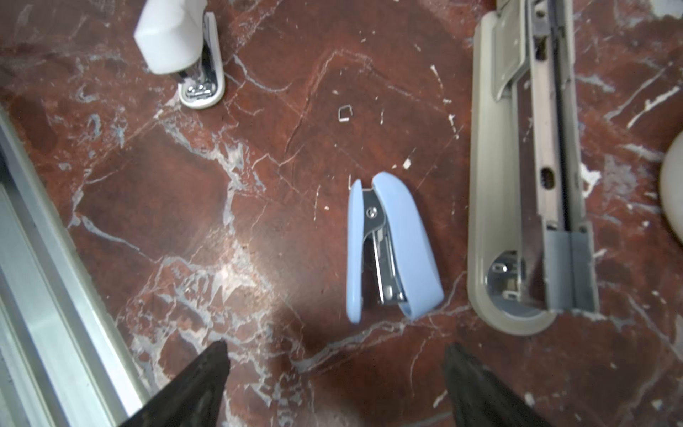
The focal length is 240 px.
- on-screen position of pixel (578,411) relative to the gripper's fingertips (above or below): below
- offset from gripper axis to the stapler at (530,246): 79 millimetres right; 35 millimetres up
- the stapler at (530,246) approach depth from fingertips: 16 millimetres
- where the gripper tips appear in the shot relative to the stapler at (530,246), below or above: below
